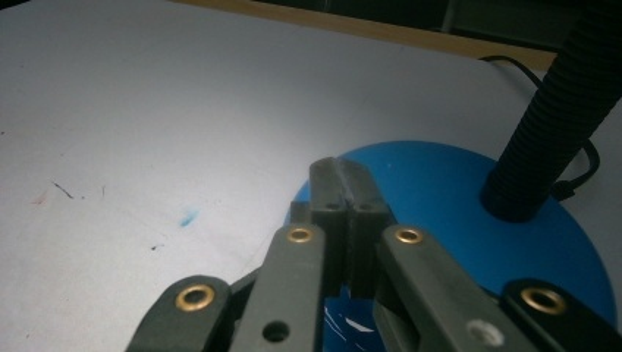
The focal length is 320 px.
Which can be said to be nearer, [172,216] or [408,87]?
[172,216]

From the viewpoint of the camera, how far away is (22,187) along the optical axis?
19.9 centimetres

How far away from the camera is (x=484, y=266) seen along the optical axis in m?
0.129

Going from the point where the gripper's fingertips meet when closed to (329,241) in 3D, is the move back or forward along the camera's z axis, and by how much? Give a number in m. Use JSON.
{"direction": "back", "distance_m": 0.034}

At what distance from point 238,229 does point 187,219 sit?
31 millimetres

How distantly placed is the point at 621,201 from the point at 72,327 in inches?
11.57

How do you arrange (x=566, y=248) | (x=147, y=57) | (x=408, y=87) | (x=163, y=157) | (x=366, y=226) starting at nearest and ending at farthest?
1. (x=366, y=226)
2. (x=566, y=248)
3. (x=163, y=157)
4. (x=408, y=87)
5. (x=147, y=57)

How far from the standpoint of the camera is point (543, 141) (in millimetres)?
116

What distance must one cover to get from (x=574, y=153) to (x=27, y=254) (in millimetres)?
255

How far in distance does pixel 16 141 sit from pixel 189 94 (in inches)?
4.97

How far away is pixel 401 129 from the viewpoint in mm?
234

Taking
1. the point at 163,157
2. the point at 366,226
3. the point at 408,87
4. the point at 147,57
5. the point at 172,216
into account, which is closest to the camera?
the point at 366,226

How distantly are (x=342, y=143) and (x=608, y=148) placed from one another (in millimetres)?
181

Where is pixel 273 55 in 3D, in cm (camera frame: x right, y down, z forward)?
(-3.7, -12.2, 32.3)

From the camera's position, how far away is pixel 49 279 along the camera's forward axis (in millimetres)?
156

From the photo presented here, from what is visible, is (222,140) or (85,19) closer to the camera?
(222,140)

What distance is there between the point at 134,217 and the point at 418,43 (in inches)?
13.42

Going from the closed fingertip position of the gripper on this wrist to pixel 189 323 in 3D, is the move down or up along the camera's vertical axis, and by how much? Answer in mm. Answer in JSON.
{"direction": "down", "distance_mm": 17}

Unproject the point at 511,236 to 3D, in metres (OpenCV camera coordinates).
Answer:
(0.087, 0.027, 0.138)

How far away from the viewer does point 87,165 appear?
0.212m

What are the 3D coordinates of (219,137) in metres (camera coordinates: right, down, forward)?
(-0.066, -0.028, 0.231)

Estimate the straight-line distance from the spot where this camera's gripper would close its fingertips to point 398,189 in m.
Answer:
0.057

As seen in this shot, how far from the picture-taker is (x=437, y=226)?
0.467 ft

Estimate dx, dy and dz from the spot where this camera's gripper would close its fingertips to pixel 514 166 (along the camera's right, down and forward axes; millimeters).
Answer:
(74, -10, 17)

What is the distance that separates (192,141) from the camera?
0.748 feet

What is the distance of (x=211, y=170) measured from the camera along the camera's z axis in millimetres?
207

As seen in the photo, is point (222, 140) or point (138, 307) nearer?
point (138, 307)
